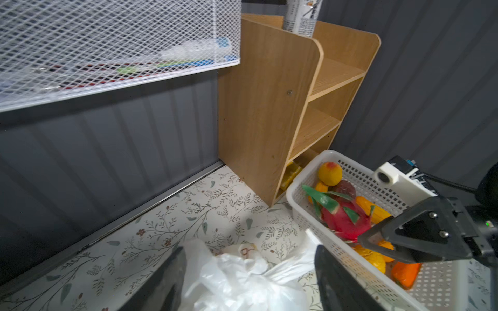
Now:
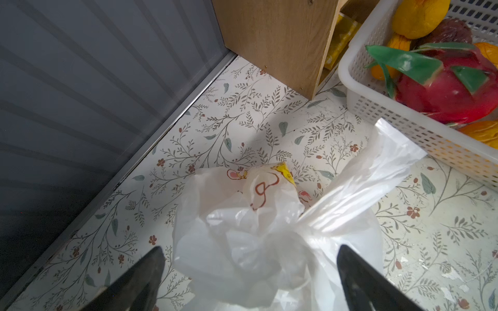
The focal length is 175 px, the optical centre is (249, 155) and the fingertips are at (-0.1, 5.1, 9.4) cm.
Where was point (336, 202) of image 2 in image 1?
[284, 268]
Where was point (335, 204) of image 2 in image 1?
[283, 269]
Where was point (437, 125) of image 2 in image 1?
[339, 241]
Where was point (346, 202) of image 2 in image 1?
[289, 269]
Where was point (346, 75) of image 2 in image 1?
[290, 197]
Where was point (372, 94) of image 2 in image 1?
[304, 213]
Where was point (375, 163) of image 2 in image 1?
[304, 250]
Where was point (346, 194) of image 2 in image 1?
[289, 265]
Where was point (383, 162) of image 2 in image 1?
[308, 252]
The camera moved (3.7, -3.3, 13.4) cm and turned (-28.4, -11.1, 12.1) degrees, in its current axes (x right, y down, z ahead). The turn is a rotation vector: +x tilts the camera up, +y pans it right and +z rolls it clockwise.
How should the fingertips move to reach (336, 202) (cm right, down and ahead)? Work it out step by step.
In image 1: (284, 268)
Lens distortion: small, but non-square pixels can throw off triangulation
Depth by eye ~ 14.4 cm
Right of the camera ~ 7.2 cm
Down from the camera ~ 3.6 cm
From the fingertips = (right, down, depth) - fingertips = (7.2, 3.6, 14.4) - (-0.1, 5.1, 9.4) = (7.3, -1.5, 5.0) cm
Between the fingers? no
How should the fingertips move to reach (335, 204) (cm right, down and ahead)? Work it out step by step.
In image 1: (283, 269)
Lens distortion: small, but non-square pixels can throw off triangulation
Depth by eye ~ 14.3 cm
Right of the camera ~ 7.0 cm
Down from the camera ~ 3.8 cm
From the fingertips = (right, down, depth) - fingertips = (7.0, 3.8, 14.3) - (-0.1, 5.1, 9.4) = (7.1, -1.3, 4.9) cm
Between the fingers? no
